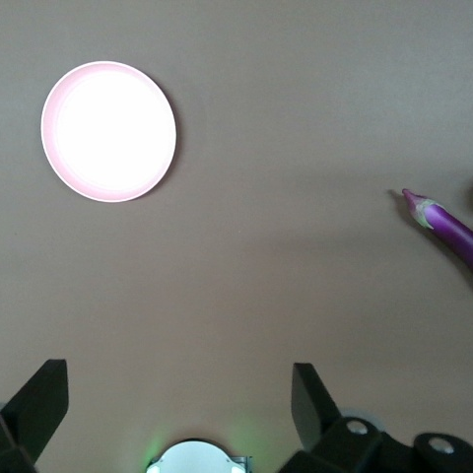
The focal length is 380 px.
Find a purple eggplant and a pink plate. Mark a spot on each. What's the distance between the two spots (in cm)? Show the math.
Purple eggplant: at (430, 214), depth ≈ 55.6 cm
Pink plate: at (107, 120), depth ≈ 56.5 cm
Difference in the image plane ≈ 49.4 cm
Depth difference = 56.5 − 55.6 = 0.9 cm
Straight-line distance = √(difference in the image plane² + depth difference²) = √(49.4² + 0.9²) = 49.4 cm
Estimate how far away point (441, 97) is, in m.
0.55
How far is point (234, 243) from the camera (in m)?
0.62
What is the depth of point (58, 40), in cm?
54.5
